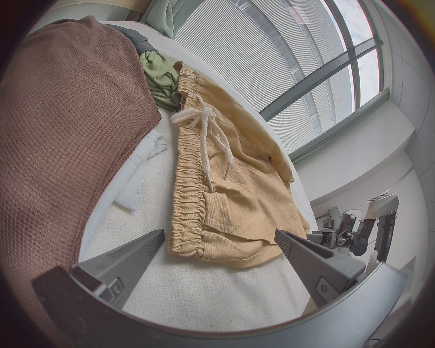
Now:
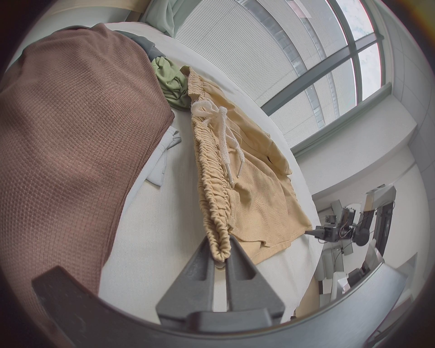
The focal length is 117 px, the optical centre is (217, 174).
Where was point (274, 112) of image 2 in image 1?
[272, 118]
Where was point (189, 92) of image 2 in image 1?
[180, 88]
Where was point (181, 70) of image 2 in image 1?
[174, 66]
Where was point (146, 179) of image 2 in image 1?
[114, 203]
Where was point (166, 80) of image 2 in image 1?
[156, 75]
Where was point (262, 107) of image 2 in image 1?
[260, 113]
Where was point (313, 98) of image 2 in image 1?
[310, 105]
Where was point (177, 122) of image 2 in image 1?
[165, 125]
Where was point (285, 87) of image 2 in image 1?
[283, 93]
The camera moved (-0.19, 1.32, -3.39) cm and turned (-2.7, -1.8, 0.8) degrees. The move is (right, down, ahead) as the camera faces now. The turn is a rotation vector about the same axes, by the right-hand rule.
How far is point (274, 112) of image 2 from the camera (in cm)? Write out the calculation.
Match in image 1: (272, 118)
Lens distortion: too large to triangulate
Depth by eye ≈ 127.6 cm
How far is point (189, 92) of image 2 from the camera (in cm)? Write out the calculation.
Match in image 1: (180, 88)
Lens distortion: too large to triangulate
Depth by eye ≈ 14.7 cm
